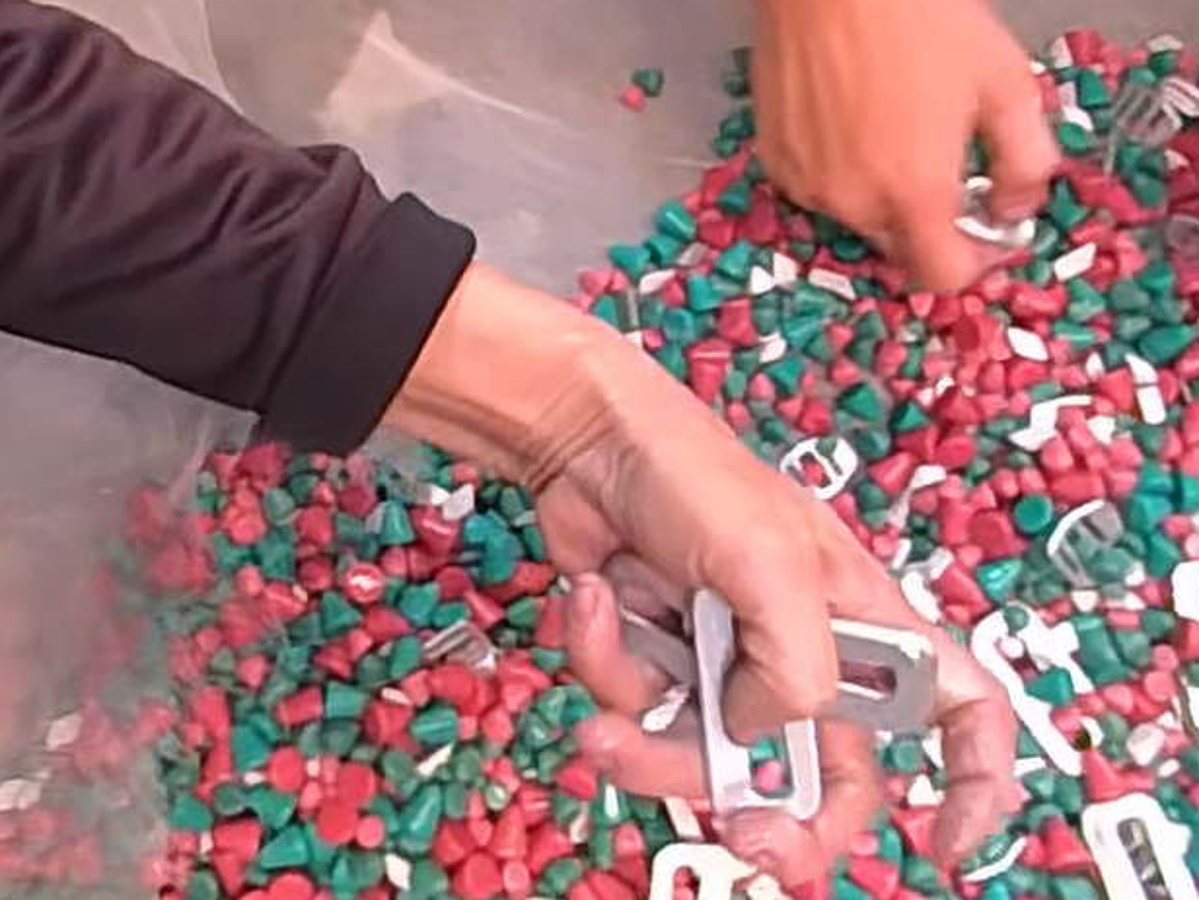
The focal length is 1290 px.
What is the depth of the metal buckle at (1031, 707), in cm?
45.0
